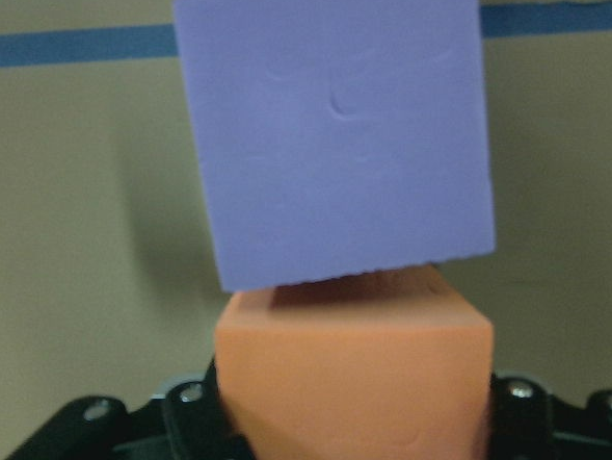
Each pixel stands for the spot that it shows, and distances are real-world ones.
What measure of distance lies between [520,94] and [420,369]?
100 millimetres

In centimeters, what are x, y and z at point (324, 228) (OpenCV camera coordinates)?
(0.4, 0.0, 9.7)

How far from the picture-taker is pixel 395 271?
0.137 m

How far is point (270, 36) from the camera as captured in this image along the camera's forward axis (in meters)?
0.091

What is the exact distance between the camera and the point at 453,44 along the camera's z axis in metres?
0.091

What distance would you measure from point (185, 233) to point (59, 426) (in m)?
0.076

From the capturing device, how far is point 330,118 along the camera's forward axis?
0.094 metres

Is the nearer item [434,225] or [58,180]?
[434,225]

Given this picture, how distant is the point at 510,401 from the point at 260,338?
0.055 m

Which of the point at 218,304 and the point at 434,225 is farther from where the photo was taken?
the point at 218,304

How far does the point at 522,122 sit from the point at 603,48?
0.033m

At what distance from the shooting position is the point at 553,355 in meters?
0.172

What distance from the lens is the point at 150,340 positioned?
170 millimetres

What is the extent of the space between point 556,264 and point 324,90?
0.117 m

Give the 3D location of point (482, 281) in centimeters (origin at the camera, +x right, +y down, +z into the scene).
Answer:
(6.0, 1.8, 16.6)

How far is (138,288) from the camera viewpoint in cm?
16.6

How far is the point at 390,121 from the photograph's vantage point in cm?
9.4

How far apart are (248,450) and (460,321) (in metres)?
0.050

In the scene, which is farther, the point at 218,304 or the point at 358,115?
the point at 218,304

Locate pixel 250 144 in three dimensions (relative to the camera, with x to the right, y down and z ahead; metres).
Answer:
(-0.011, -0.017, 0.094)

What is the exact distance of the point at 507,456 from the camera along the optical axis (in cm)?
8.3
